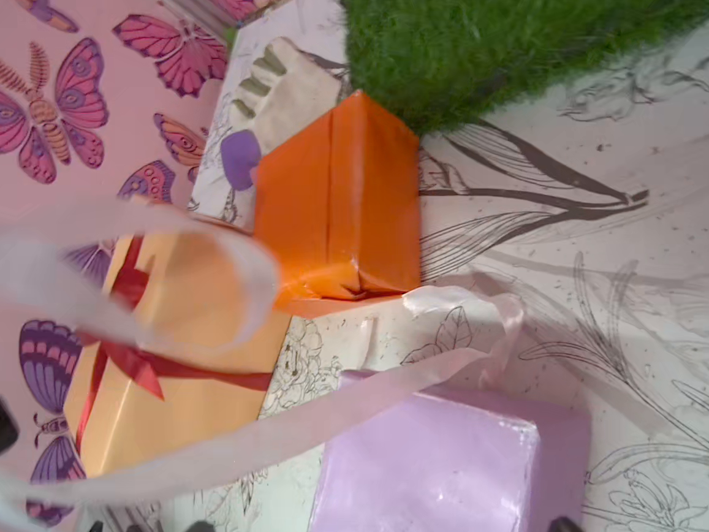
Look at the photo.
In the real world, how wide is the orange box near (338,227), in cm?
14.3 cm wide.

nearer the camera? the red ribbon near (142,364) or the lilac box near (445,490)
Looks like the lilac box.

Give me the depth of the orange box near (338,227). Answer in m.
That's 0.294 m.

